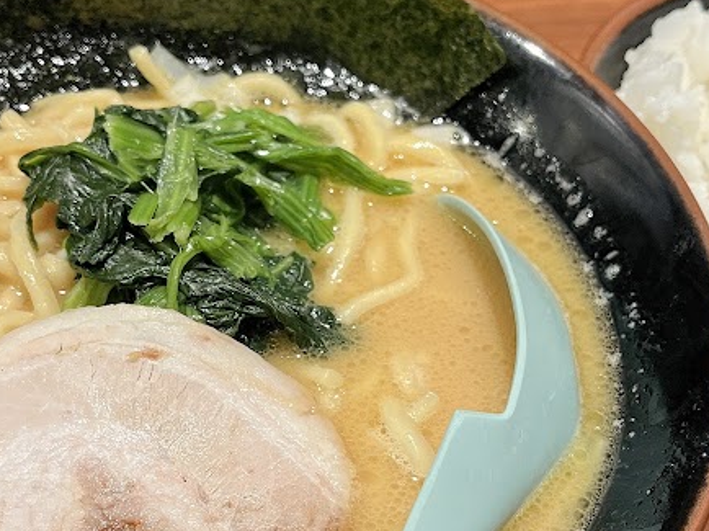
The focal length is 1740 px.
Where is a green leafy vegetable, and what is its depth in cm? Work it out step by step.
Pixel: (200, 214)
Opposite edges: (30, 182), (405, 191)
Size in the image = sqrt((405 - 30)^2 + (191 - 182)^2) = 375 px
Physical size: about 8.5 cm
Distance from the camera = focal length * physical size / size in the image = 1740 * 8.5 / 375 = 39.4 cm
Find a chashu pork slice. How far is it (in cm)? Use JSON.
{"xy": [82, 502], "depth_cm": 33.9}
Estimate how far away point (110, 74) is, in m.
0.437
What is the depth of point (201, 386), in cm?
34.9
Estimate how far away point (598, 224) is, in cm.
40.0
